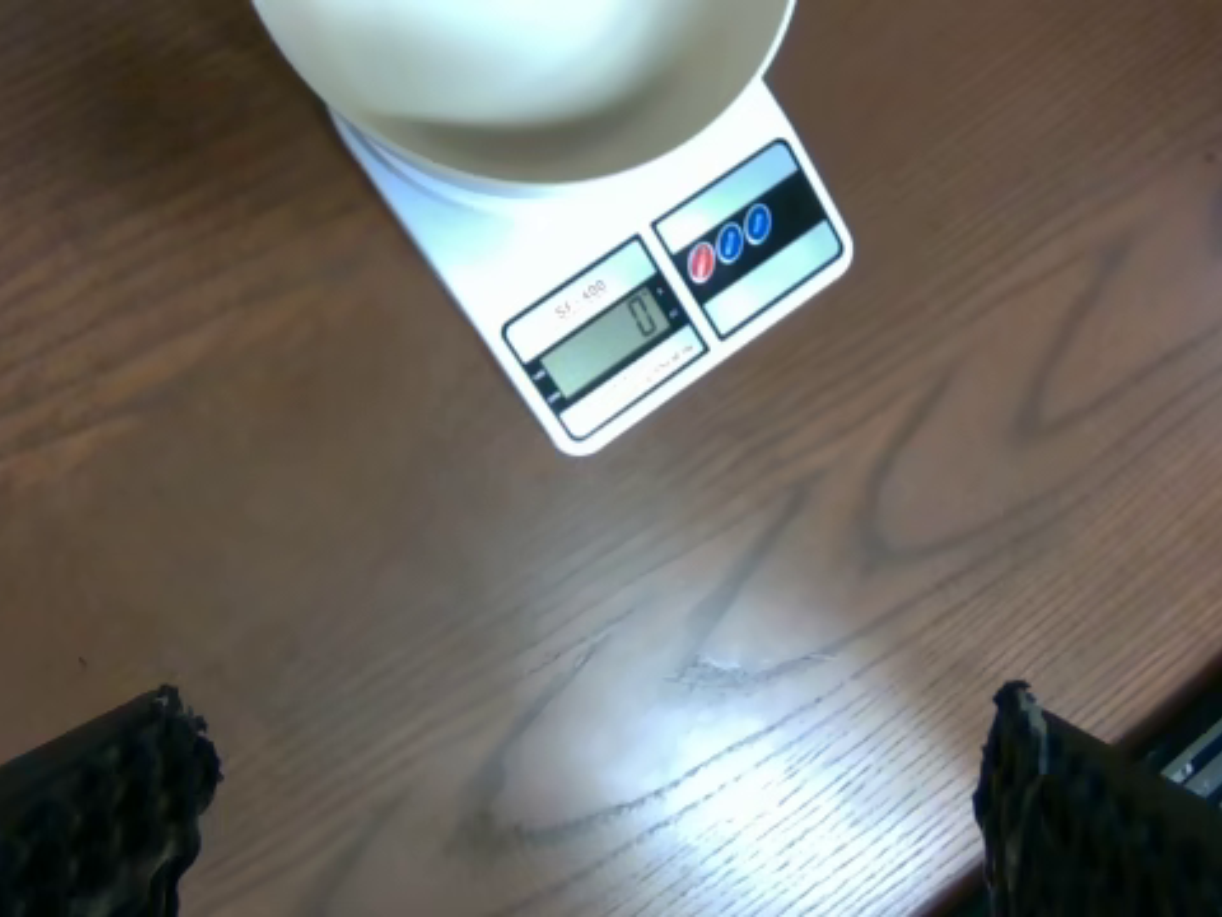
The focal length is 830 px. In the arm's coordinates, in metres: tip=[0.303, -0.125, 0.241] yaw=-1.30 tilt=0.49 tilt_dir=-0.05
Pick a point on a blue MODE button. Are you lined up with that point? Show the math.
Blue MODE button: at (757, 225)
Where the gripper would land: (498, 545)
Gap right in the picture ~ 0.102 m
Gap up in the picture ~ 0.132 m
Picture right, in the arm's axes = (cos(yaw), sin(yaw)) = (cos(-1.30), sin(-1.30)) = (0.267, -0.964)
Picture up, in the arm's axes = (-sin(yaw), cos(yaw)) = (0.964, 0.267)
Move = gap right * picture right + gap up * picture up = 0.102 * (0.267, -0.964) + 0.132 * (0.964, 0.267) = (0.154, -0.063) m
New position = tip + move = (0.303, -0.125) + (0.154, -0.063) = (0.457, -0.188) m
Distance to move = sqrt(0.154**2 + (-0.063)**2) = 0.166 m
Lined up (within 0.02 m)? 0.166 >= 0.02, so no
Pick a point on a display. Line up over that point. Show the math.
Display: at (632, 322)
Where the gripper would land: (498, 545)
Gap right in the picture ~ 0.051 m
Gap up in the picture ~ 0.091 m
Picture right, in the arm's axes = (cos(yaw), sin(yaw)) = (cos(-1.30), sin(-1.30)) = (0.267, -0.964)
Picture up, in the arm's axes = (-sin(yaw), cos(yaw)) = (0.964, 0.267)
Move = gap right * picture right + gap up * picture up = 0.051 * (0.267, -0.964) + 0.091 * (0.964, 0.267) = (0.101, -0.025) m
New position = tip + move = (0.303, -0.125) + (0.101, -0.025) = (0.404, -0.150) m
Distance to move = sqrt(0.101**2 + (-0.025)**2) = 0.104 m
Lined up before moving (within 0.02 m)? 0.104 >= 0.02, so no
